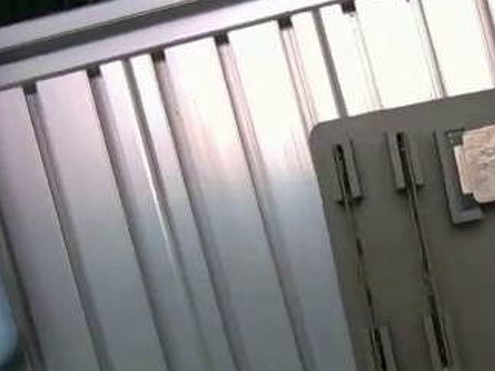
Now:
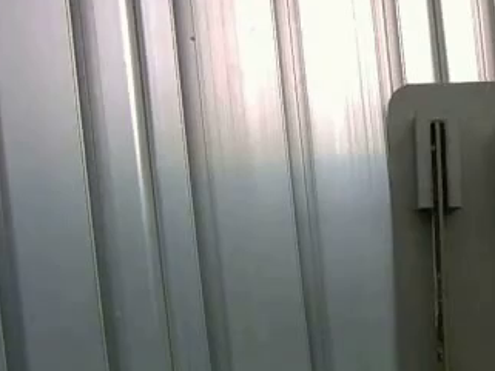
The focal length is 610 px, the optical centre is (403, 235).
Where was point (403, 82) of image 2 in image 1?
[315, 121]
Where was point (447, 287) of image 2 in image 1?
[366, 248]
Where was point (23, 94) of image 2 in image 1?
[75, 169]
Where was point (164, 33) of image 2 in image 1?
[158, 114]
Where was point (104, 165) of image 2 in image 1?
[134, 206]
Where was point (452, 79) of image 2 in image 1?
[349, 113]
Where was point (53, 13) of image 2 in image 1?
[85, 113]
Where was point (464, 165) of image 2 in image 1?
[364, 168]
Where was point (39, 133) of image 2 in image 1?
[89, 192]
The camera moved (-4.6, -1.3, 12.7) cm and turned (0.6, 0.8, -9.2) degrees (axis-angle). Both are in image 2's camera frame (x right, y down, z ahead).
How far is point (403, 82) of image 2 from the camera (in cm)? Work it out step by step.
Same point in image 1: (315, 121)
Lens distortion: small
Corrected for the turn = (315, 121) rotated by (-0.6, -0.8, 9.2) degrees = (325, 114)
Disparity in x = 325 - 403 = -78 px
Pixels from centre = 325 - 403 = -78 px
Depth = (focal length × move right - pixels from centre × move ahead) / disparity = (610 × (-4.6) - (-78) × 12.7) / (-78) = (-2806 - (-990.6)) / (-78) = -1815.4 / (-78) = 23.3 cm
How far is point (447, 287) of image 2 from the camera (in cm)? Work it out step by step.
Same point in image 1: (366, 248)
Lens distortion: small
Corrected for the turn = (366, 248) rotated by (-0.6, -0.8, 9.2) degrees = (355, 248)
Disparity in x = 355 - 447 = -92 px
Pixels from centre = 355 - 403 = -48 px
Depth = (focal length × move right - pixels from centre × move ahead) / disparity = (610 × (-4.6) - (-48) × 12.7) / (-92) = (-2806 - (-609.6)) / (-92) = -2196.4 / (-92) = 23.9 cm
